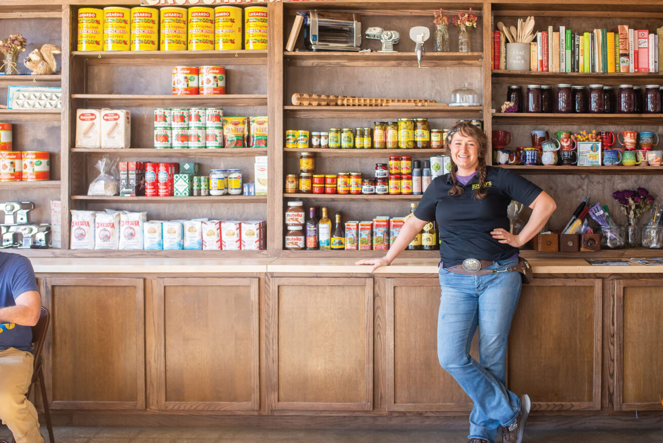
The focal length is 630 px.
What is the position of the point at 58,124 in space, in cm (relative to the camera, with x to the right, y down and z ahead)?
(-182, -65, 426)

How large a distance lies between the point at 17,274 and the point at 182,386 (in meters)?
1.14

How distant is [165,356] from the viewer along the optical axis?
143 inches

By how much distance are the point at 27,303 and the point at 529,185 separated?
7.98 ft

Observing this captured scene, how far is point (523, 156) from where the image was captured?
3.87 m

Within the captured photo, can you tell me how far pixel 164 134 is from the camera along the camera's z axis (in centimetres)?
397

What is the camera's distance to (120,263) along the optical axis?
3.67 m

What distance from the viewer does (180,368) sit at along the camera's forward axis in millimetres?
3643

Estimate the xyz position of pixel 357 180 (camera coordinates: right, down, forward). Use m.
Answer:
(0.16, -0.26, 3.92)

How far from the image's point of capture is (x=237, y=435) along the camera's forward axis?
3.57m

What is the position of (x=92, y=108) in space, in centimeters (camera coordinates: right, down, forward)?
(-156, -74, 416)

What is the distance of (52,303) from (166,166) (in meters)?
1.05

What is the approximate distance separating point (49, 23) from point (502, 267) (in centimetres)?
331

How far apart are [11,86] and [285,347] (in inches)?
95.4

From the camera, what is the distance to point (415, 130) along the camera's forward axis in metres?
3.91

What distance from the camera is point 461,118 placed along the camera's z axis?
4.08 m

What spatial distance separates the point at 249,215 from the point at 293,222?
478 mm

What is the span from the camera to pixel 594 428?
11.8ft
